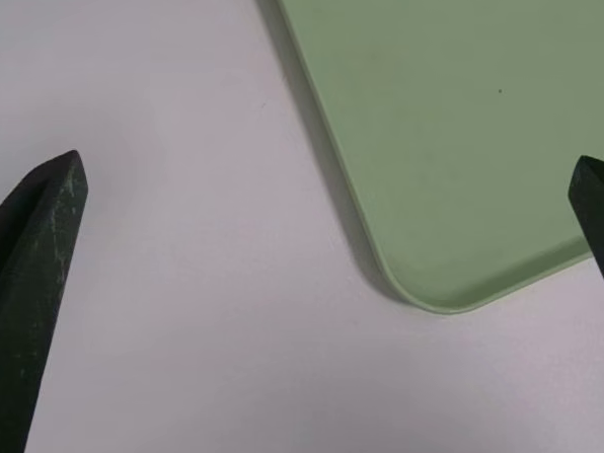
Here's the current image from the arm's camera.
Question: how far away is the spot at column 140, row 322 from the camera in this shot
A. 560mm B. 280mm
Answer: B

Question: what depth is the spot at column 291, row 151 at
A. 471mm B. 294mm
Answer: B

Question: what depth is the spot at column 273, row 377 at
A. 68mm B. 33mm C. 140mm D. 290mm
Answer: D

Question: How far do you reckon the spot at column 140, row 17 is from the spot at column 422, row 423?
A. 454mm B. 222mm C. 929mm
Answer: B

Question: What's the distance from my viewpoint to the spot at column 594, row 53?
A. 320mm B. 503mm
Answer: A

Question: how far away is the spot at column 348, row 138 from the camera in this shot
A. 581mm B. 151mm C. 297mm D. 77mm
Answer: C

Question: Q: distance between the spot at column 273, row 377 and the spot at column 594, row 53?
A. 219mm B. 122mm C. 393mm
Answer: A

Question: Tell me the distance from the viewpoint to the spot at column 140, row 17.
A. 81mm B. 151mm C. 43mm D. 282mm
Answer: D

